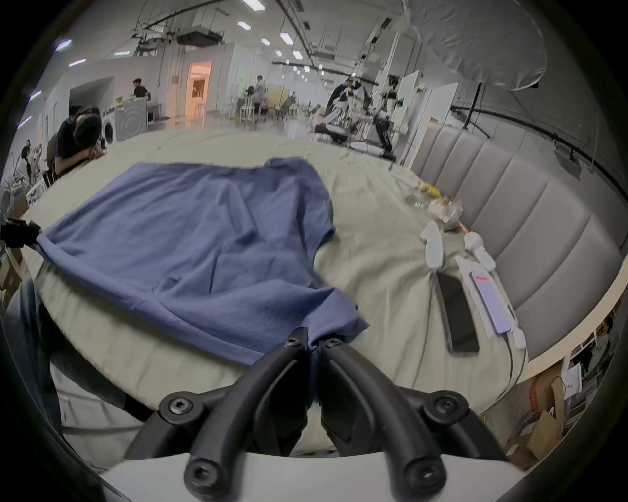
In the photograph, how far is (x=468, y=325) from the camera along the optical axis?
8.80 inches

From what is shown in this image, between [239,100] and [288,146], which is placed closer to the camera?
[288,146]

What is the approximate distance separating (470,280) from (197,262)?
0.511 meters

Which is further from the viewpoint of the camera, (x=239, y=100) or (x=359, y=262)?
(x=239, y=100)

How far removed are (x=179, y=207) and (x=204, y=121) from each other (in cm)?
600.8

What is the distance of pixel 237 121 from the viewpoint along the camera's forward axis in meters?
4.192

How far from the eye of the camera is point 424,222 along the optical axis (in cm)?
45.4

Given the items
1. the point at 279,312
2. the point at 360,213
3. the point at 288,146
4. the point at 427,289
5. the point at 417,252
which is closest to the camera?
the point at 279,312

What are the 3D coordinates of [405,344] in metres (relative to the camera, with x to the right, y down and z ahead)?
(0.112, 0.116, 0.193)

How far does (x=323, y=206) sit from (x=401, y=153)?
3.642 metres

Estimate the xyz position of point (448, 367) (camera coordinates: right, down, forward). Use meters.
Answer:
(0.181, 0.156, 0.174)

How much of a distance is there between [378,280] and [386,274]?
23mm

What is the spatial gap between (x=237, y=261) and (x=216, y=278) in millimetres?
34

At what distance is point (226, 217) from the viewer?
0.274 meters

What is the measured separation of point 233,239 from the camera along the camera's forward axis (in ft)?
0.793

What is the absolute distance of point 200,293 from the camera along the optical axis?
0.179 meters

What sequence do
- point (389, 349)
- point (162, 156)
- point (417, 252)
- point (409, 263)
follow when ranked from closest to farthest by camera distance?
point (389, 349)
point (409, 263)
point (417, 252)
point (162, 156)

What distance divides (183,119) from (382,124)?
20.111ft

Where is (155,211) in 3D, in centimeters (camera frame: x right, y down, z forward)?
(-29.2, -7.2, 25.4)

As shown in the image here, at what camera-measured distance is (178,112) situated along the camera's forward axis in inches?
171.36

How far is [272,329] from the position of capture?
0.151 metres

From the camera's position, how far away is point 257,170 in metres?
0.399

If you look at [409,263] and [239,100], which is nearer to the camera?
[409,263]
